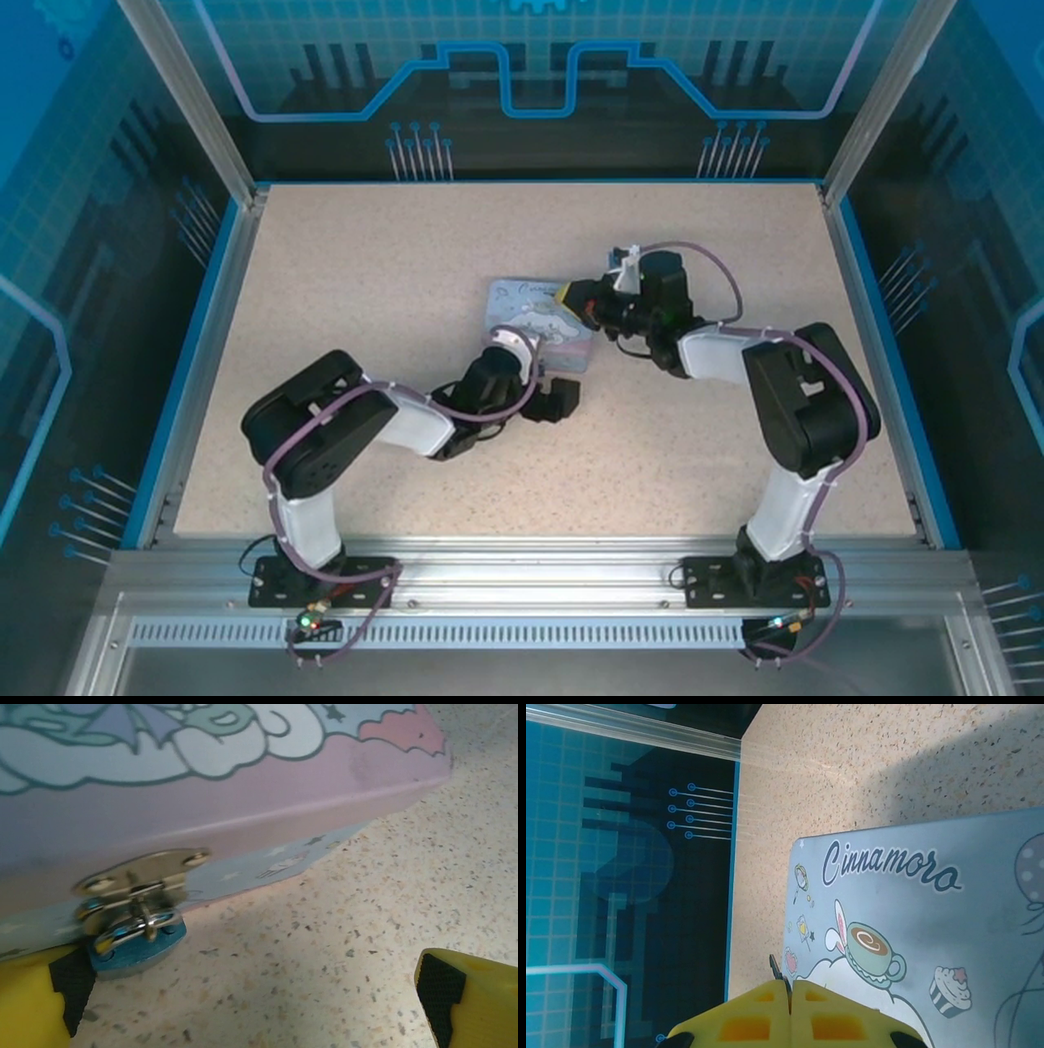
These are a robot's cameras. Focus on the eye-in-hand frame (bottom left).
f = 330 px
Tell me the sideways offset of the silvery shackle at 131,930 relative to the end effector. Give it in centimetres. 3.1 centimetres left, more or less.
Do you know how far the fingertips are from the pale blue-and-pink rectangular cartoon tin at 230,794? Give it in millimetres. 56 millimetres in a straight line.
